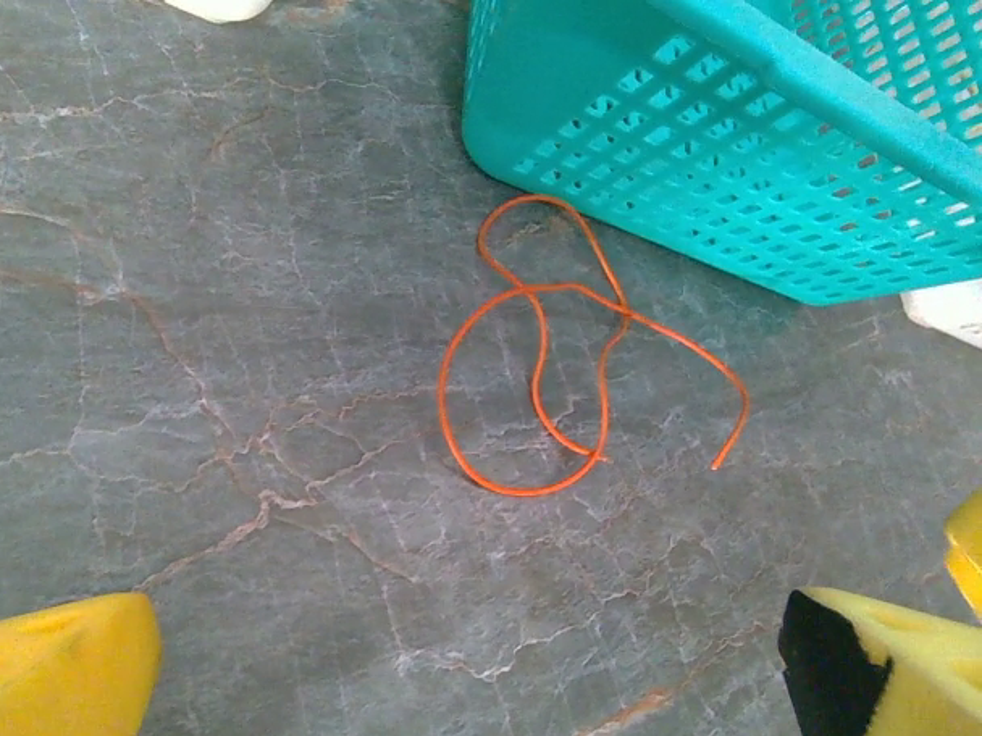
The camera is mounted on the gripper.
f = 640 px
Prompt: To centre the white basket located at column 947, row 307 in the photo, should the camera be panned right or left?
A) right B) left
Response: A

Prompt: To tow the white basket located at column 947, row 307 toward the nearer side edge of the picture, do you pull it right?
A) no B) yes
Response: B

